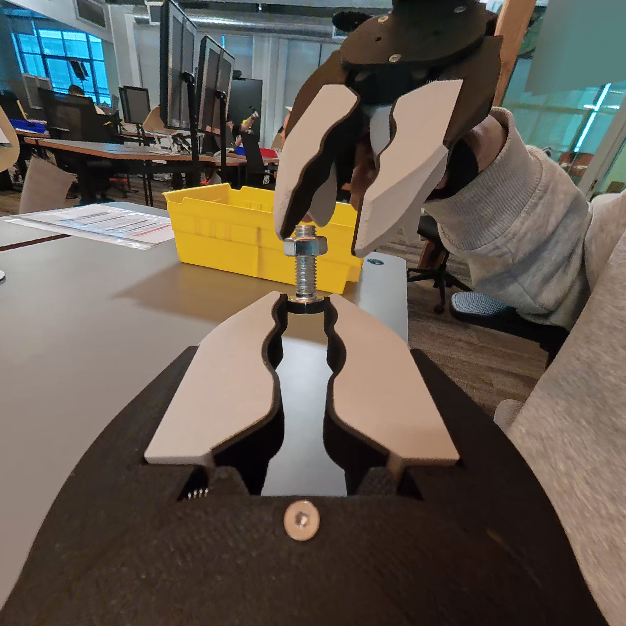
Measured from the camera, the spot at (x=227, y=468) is 2.4 inches away.
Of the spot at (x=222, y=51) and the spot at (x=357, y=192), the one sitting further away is the spot at (x=222, y=51).
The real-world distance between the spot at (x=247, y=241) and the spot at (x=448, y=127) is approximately 13.4 inches.
